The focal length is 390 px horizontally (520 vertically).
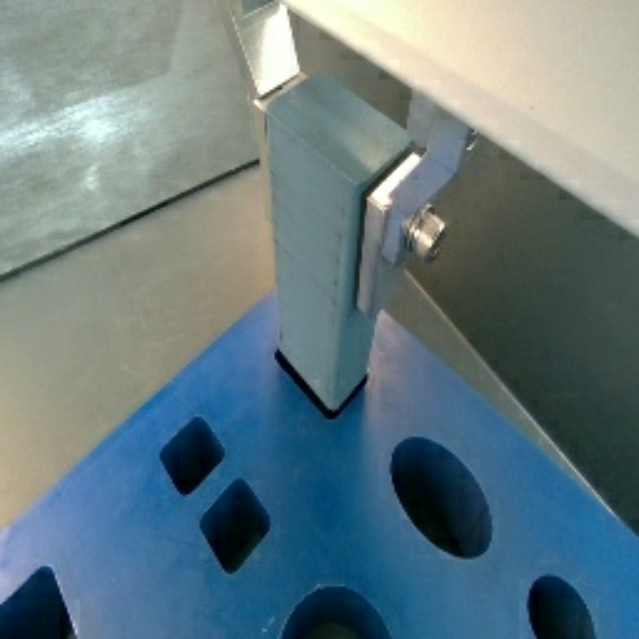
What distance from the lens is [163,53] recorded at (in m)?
0.347

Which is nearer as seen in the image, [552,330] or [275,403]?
[275,403]

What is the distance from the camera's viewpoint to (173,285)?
0.983ft

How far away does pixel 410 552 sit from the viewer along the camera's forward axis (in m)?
0.152

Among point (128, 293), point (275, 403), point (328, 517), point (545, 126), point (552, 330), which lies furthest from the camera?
point (128, 293)

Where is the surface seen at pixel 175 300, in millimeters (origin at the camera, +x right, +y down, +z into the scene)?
(-102, -10, 291)

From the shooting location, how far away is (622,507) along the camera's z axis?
204 millimetres

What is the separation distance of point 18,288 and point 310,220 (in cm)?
29.0

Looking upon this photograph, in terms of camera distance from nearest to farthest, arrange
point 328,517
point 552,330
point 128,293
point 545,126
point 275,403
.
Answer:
point 545,126
point 328,517
point 275,403
point 552,330
point 128,293

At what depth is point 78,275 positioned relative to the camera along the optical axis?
308mm

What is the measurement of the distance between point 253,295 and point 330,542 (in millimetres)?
168

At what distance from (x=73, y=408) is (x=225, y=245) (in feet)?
0.464

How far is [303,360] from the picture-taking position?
0.175 metres

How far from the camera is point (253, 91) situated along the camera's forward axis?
0.123 metres

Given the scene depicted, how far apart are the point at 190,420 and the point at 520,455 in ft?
0.494

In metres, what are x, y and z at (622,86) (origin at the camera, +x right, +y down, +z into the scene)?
(0.049, -0.027, 0.061)

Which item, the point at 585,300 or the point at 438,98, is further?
the point at 585,300

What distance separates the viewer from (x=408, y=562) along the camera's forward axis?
0.150 m

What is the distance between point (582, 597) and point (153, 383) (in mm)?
238

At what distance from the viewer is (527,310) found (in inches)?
9.06

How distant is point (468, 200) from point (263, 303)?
0.142 metres

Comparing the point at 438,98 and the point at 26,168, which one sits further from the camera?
the point at 26,168

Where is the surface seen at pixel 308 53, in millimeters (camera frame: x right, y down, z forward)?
(-4, -184, 357)
